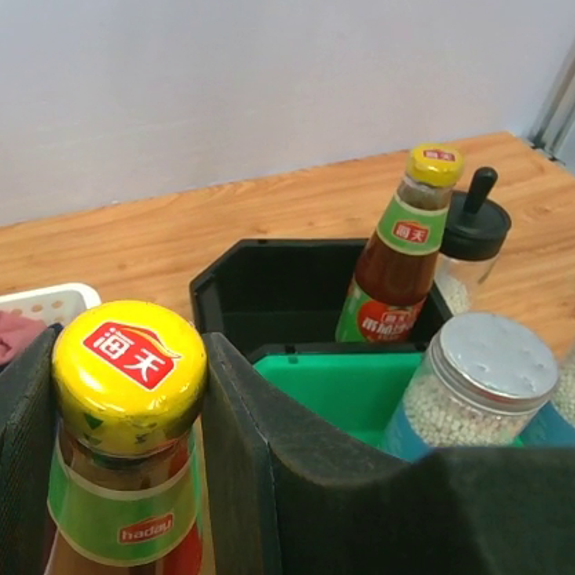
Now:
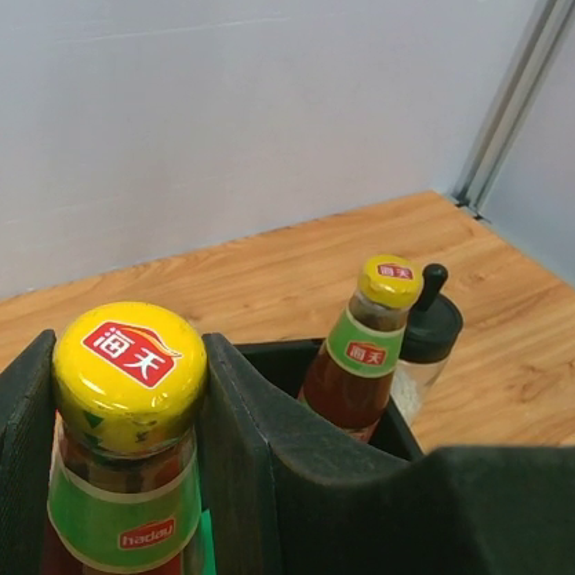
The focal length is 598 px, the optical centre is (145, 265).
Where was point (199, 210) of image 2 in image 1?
[270, 137]
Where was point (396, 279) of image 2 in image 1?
[439, 161]
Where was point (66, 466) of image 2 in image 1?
moved
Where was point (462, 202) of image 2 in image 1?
[538, 144]
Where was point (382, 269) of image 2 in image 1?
[428, 153]
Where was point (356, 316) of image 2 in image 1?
[403, 198]
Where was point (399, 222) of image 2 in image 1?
[467, 159]
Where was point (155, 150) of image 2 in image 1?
[231, 76]
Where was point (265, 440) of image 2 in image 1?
on the gripper
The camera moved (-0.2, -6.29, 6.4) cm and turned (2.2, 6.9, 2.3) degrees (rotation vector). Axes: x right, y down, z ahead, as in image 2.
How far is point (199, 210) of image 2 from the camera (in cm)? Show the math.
Same point in image 1: (270, 137)
Lens distortion: small
With the camera's turn undone = (270, 137) rotated by (-2.2, -6.9, -2.3) degrees = (191, 159)
Disparity in y = 159 − 210 = -51 px
Pixels from centre = 159 − 265 = -106 px
Depth = (focal length × move down − pixels from centre × move ahead) / disparity = (598 × (-6.29) − (-106) × 6.4) / (-51) = (-3761.42 − (-678.4)) / (-51) = -3083.02 / (-51) = 60.5 cm
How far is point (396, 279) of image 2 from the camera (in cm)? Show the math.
Same point in image 1: (439, 161)
Lens distortion: small
With the camera's turn undone = (439, 161) rotated by (-2.2, -6.9, -2.3) degrees = (349, 179)
Disparity in y = 179 − 279 = -100 px
Pixels from centre = 179 − 265 = -86 px
Depth = (focal length × move down − pixels from centre × move ahead) / disparity = (598 × (-6.29) − (-86) × 6.4) / (-100) = (-3761.42 − (-550.4)) / (-100) = -3211.02 / (-100) = 32.1 cm
